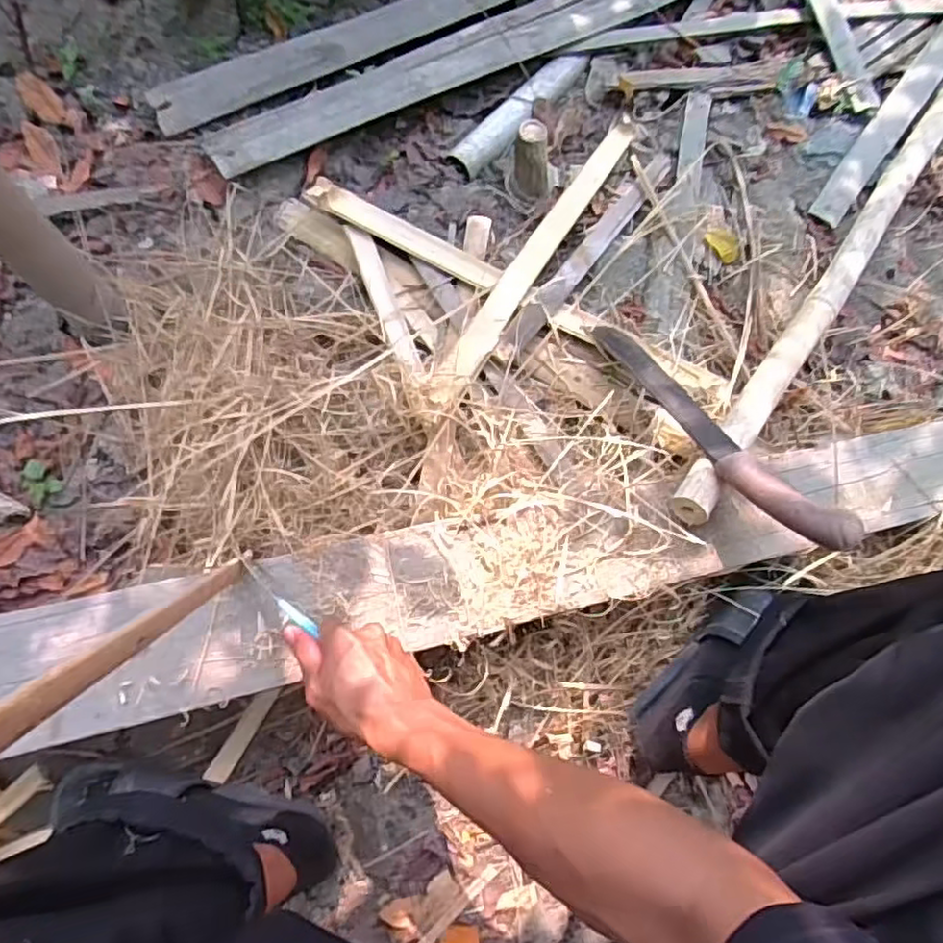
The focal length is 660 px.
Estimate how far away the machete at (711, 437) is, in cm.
65.8
